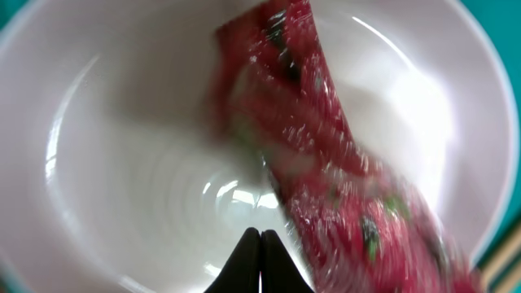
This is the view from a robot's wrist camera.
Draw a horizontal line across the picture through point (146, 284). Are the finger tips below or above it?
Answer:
Above
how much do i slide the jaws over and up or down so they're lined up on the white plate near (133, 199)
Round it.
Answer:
Left 0.05 m, up 0.00 m
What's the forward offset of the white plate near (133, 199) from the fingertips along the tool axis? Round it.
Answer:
0.02 m
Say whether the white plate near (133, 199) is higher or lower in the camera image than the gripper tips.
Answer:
Higher
